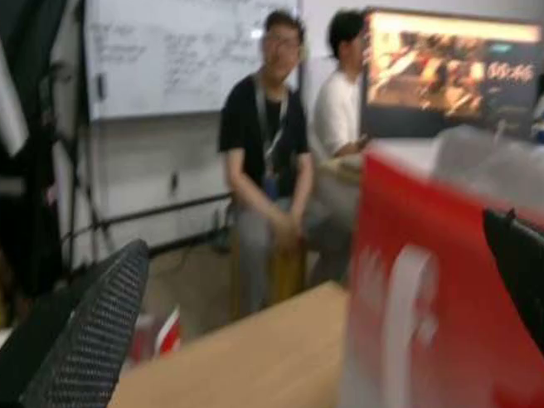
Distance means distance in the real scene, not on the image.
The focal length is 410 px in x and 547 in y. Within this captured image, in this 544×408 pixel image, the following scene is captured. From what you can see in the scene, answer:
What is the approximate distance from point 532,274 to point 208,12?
2619 millimetres

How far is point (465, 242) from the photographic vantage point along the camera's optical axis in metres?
0.25

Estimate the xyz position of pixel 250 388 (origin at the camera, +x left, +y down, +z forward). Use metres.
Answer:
(0.032, 0.200, 0.588)

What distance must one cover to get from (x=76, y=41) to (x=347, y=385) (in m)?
2.18

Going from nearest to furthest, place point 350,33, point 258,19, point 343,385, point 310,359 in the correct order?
1. point 343,385
2. point 310,359
3. point 350,33
4. point 258,19

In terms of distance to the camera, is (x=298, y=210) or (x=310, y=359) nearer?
(x=310, y=359)

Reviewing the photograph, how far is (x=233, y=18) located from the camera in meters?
2.63

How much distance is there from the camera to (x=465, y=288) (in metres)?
0.26

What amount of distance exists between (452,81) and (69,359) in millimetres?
1527

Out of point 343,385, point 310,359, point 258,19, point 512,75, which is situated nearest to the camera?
point 343,385

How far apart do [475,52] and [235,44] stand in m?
1.64

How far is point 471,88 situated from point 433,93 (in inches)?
5.34

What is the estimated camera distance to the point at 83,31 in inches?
81.94

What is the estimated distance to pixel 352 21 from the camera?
2.06m

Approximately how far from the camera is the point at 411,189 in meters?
0.29

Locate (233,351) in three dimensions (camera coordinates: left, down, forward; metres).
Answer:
(0.063, 0.180, 0.662)

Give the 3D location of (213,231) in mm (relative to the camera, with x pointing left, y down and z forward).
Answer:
(445, 160, 3103)

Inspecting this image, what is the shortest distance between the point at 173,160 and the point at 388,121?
176.9cm

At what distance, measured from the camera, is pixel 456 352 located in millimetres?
270

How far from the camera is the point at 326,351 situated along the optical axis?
0.67 m

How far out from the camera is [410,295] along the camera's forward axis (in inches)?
11.46

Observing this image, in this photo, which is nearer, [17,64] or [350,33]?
[17,64]
